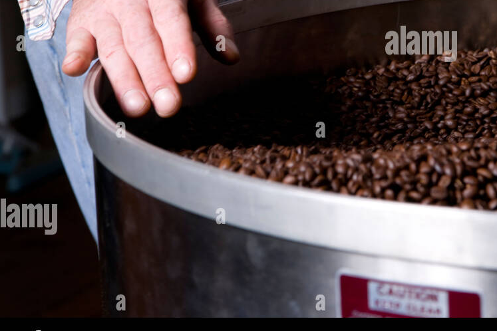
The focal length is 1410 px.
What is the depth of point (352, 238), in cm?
95.9
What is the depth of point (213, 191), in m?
0.99
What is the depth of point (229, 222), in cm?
98.8
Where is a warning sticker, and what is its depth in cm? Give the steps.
Pixel: (403, 300)
Endpoints: (340, 295), (479, 307)
Span in the image = √((479 - 340)² + (307 - 295)²) = 140 px
Real span ≈ 9.5 cm
Distance = focal length · real span / span in the image = 1410 · 9.5 / 140 = 95.7 cm
